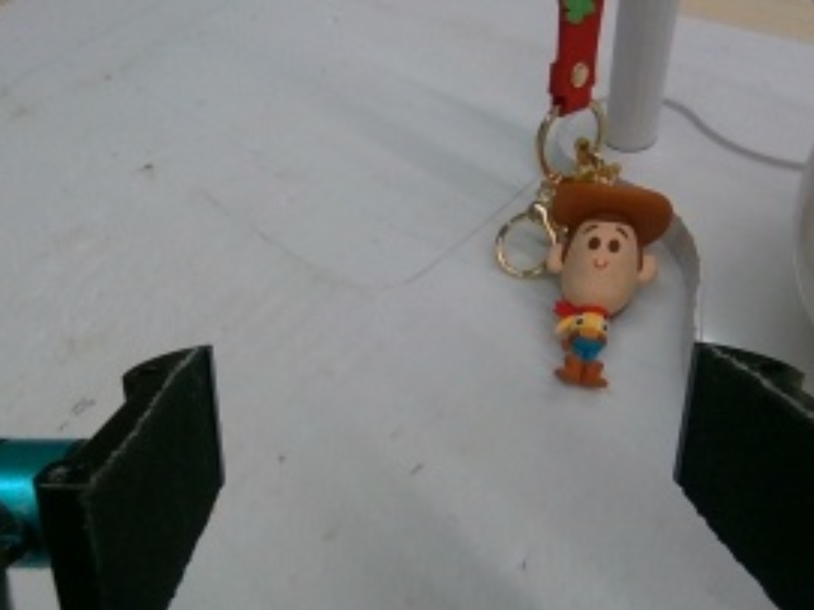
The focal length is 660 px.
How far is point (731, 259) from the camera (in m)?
0.214
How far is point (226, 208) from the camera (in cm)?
29.4
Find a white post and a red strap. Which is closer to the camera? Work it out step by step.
White post: at (641, 115), depth ~ 24.7 cm
Red strap: at (569, 91), depth ~ 21.4 cm
Comparison: 21.4 < 24.7
Closer: red strap
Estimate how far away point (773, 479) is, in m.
0.083
